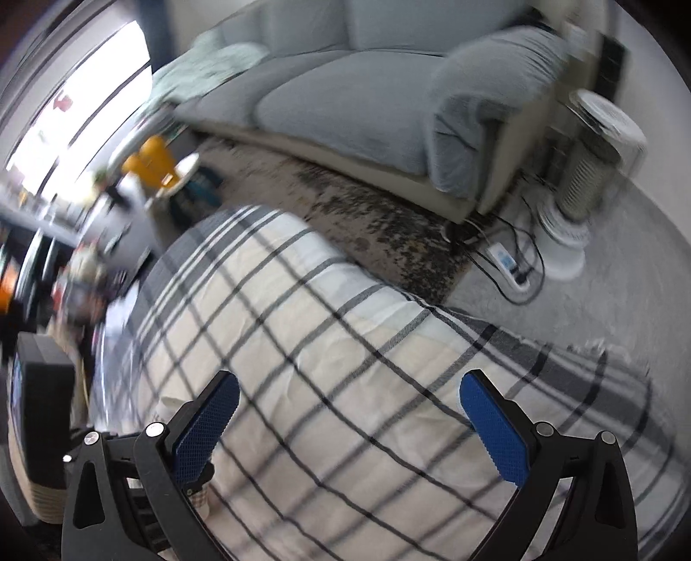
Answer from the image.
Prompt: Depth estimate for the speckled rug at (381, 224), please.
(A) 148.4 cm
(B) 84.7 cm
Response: B

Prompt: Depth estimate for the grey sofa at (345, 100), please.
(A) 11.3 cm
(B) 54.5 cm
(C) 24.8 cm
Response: B

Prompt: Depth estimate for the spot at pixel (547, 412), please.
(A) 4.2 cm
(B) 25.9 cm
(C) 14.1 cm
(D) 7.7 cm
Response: C

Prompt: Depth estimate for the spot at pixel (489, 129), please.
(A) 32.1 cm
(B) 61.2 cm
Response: A

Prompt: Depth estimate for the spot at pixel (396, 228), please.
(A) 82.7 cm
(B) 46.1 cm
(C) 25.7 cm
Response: A

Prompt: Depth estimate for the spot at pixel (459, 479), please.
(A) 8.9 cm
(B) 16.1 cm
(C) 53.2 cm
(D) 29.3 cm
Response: B

